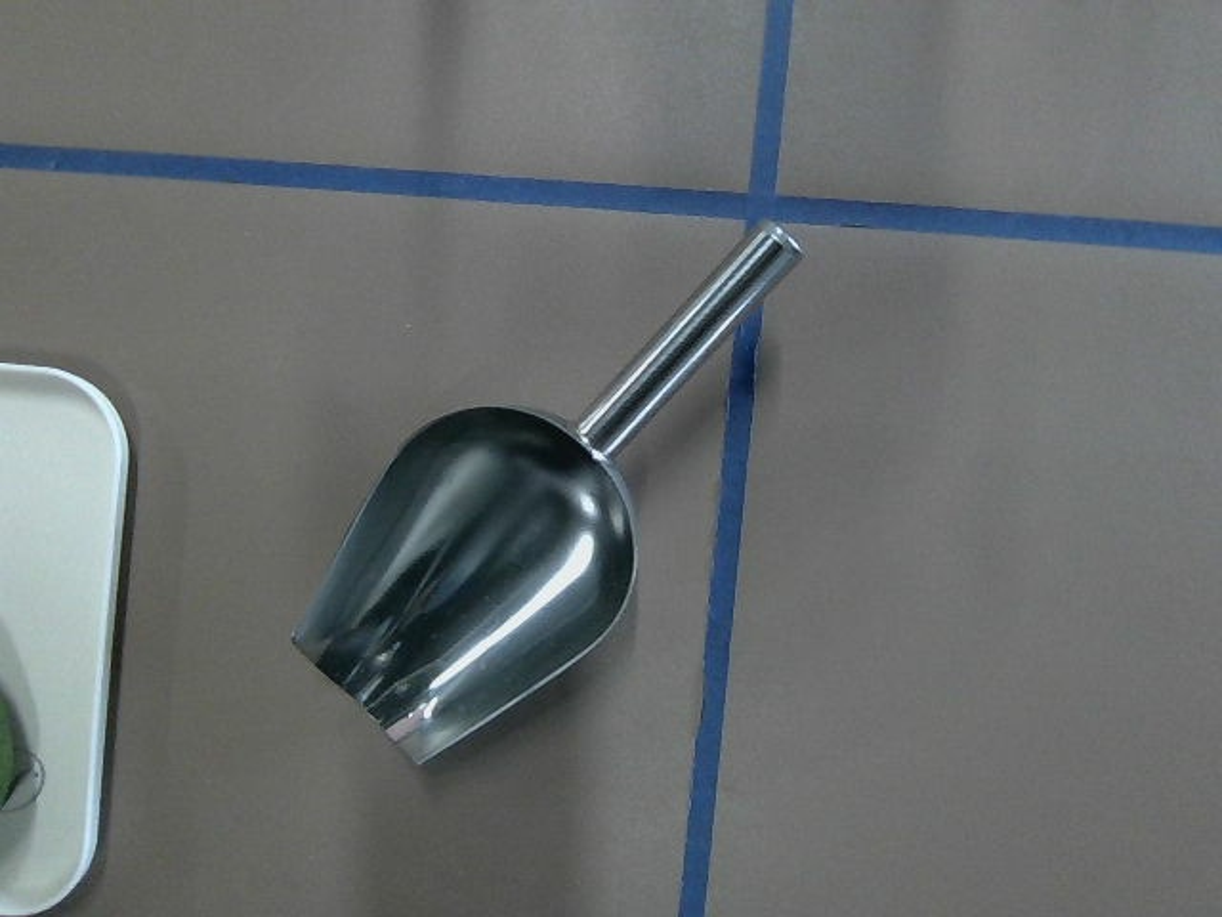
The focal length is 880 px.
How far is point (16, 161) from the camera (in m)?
0.361
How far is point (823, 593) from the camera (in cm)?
34.0
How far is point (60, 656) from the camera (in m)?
0.361
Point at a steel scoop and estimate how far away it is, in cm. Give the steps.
Pixel: (485, 564)
Edges: (352, 695), (794, 243)
Apparent span = √((794 − 352)² + (695 − 243)²) = 632 px
Actual span ≈ 23.4 cm
Depth = focal length × actual span ÷ apparent span = 880 × 23.4 ÷ 632 = 32.6 cm
